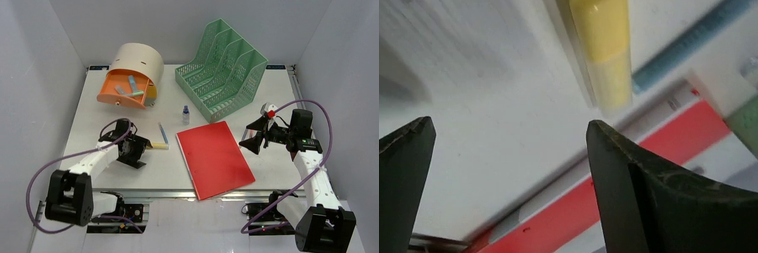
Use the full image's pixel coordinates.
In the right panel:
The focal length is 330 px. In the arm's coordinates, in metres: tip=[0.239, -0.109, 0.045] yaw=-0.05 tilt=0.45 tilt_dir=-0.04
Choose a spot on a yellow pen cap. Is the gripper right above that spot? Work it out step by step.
Yellow pen cap: at (599, 14)
Where the gripper would land: (487, 83)
Error right in the image ≈ 0.043 m
Error up in the image ≈ 0.042 m
Image right, in the arm's axes = (cos(yaw), sin(yaw)) = (cos(-0.05), sin(-0.05)) = (0.999, -0.050)
Image up, in the arm's axes = (-sin(yaw), cos(yaw)) = (0.050, 0.999)
Move = error right · image right + error up · image up = 0.043 · (0.999, -0.050) + 0.042 · (0.050, 0.999) = (0.045, 0.040) m
Target = tip + move = (0.239, -0.109) + (0.045, 0.040) = (0.284, -0.069) m
Distance to move = √(0.045² + 0.040²) = 0.060 m
Lined up (within 0.02 m)? 0.060 ≥ 0.02, so no
